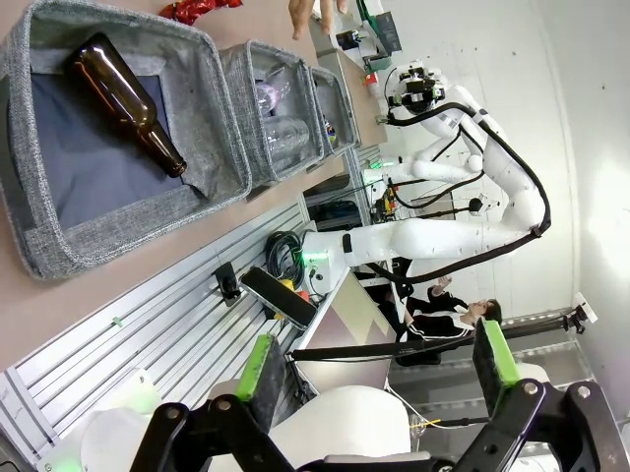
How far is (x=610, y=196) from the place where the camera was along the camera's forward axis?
6.192 feet

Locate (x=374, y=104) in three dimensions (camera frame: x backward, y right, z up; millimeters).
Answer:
(-2322, 411, 940)

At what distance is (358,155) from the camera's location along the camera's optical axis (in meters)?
1.969

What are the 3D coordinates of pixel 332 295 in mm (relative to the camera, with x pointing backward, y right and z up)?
(-1102, 54, -170)

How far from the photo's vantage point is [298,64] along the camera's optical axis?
687 mm

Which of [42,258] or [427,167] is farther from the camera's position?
[427,167]

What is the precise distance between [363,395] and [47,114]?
1.291 feet

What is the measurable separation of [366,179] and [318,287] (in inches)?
43.09

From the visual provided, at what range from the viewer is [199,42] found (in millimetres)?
390

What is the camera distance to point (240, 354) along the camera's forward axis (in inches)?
28.31

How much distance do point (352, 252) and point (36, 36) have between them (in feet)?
2.954

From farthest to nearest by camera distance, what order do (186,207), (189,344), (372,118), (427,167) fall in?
1. (372,118)
2. (427,167)
3. (189,344)
4. (186,207)

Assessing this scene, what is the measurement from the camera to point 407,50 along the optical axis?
2.586 metres

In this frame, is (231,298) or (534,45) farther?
(534,45)

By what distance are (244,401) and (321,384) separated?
0.820m

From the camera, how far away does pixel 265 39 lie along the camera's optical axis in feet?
2.480

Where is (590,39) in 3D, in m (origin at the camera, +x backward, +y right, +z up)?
(-1.552, 1.804, 1.319)

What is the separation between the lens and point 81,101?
0.291 m

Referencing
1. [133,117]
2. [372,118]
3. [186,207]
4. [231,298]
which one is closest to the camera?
[133,117]

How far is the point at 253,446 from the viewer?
3.04 inches

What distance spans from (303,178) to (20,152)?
0.693m

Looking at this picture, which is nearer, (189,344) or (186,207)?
(186,207)

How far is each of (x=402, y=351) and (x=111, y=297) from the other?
1.673ft
